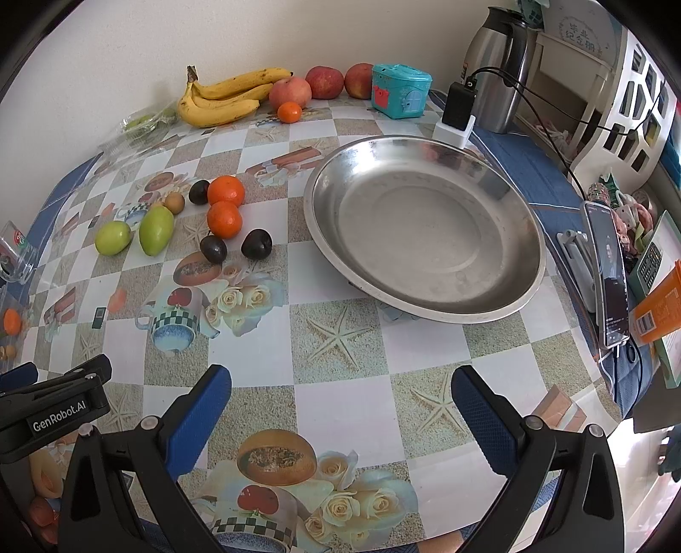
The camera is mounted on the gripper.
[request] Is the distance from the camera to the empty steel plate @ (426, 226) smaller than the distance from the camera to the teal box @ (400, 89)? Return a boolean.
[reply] true
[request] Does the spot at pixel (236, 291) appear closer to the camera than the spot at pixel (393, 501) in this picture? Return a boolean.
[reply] false
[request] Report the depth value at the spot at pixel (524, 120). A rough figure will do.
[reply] 42 centimetres
